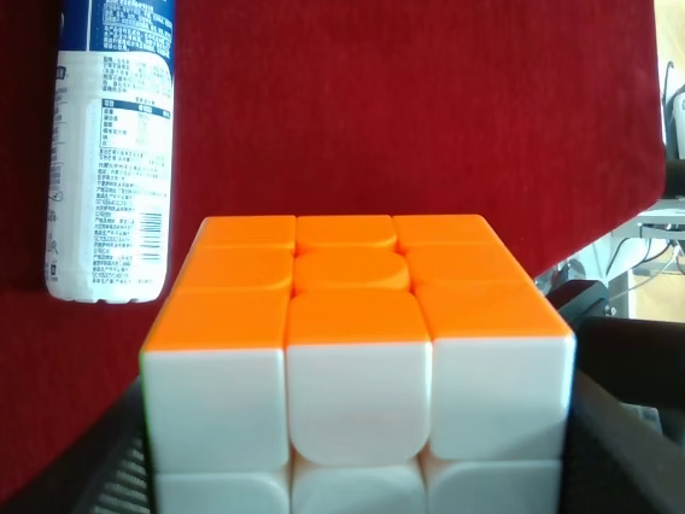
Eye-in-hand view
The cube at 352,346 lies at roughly 8.8 cm from the camera.
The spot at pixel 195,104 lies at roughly 38.3 cm from the camera.
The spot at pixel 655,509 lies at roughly 6.9 cm from the camera.
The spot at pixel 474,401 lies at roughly 9.2 cm from the camera.
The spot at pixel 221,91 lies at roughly 39.4 cm from the camera.
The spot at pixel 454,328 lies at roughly 9.1 cm from the camera.
